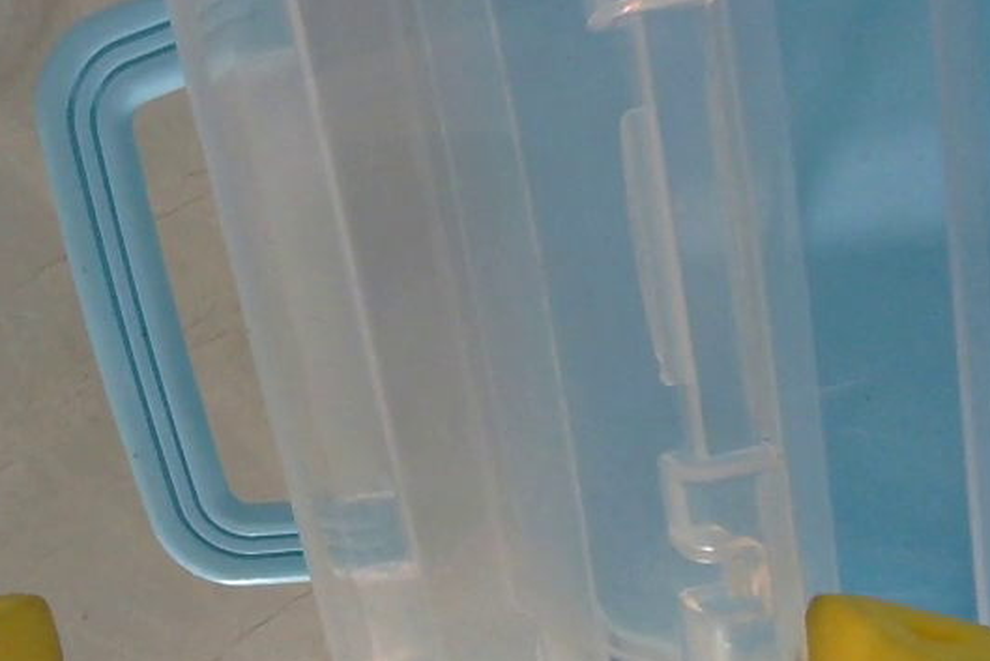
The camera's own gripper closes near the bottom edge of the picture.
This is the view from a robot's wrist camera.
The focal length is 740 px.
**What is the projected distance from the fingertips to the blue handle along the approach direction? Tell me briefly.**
3.3 inches along the approach axis.

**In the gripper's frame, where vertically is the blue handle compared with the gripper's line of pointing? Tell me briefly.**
Move 2.4 inches up.

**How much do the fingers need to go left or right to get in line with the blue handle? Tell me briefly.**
Roughly 2.4 inches to the left.

